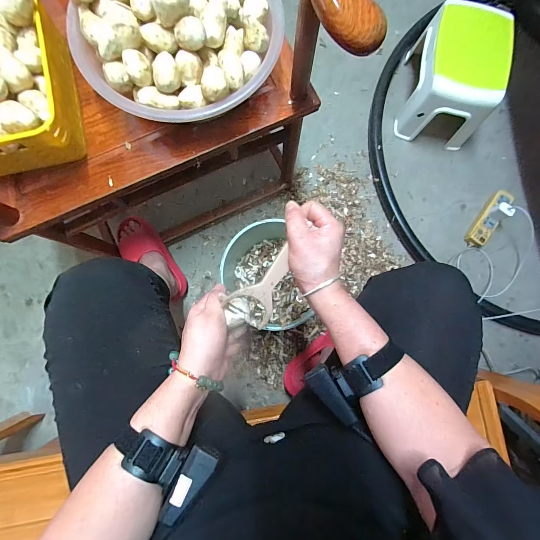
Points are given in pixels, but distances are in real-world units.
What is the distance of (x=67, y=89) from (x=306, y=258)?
1.537 ft

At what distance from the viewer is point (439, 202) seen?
36.24 inches

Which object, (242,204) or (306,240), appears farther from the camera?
(242,204)

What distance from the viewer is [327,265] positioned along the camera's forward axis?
321 mm

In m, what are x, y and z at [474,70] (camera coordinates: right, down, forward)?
(0.524, -0.511, 0.745)

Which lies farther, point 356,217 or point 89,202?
point 356,217

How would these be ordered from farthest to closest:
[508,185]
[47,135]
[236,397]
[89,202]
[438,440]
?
[508,185] > [236,397] > [89,202] > [47,135] > [438,440]

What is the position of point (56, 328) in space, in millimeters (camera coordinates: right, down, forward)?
(-236, 65, 337)

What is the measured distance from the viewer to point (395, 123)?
93.5cm

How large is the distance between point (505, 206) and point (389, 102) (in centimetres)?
48.3

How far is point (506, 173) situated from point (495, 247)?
0.853 feet

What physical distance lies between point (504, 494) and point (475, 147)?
104.0 centimetres

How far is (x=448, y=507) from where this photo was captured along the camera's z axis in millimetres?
236

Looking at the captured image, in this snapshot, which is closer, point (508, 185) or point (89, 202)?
point (89, 202)

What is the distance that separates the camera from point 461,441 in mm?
268

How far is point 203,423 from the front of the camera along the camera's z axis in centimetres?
39.2

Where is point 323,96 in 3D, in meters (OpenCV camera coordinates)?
(0.170, -0.550, 0.939)

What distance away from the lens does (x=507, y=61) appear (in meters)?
0.741

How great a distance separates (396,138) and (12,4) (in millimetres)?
918

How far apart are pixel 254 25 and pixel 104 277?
407mm

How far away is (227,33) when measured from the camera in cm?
43.1

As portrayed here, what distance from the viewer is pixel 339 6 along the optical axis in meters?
0.300

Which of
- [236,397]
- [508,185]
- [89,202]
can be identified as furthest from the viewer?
[508,185]
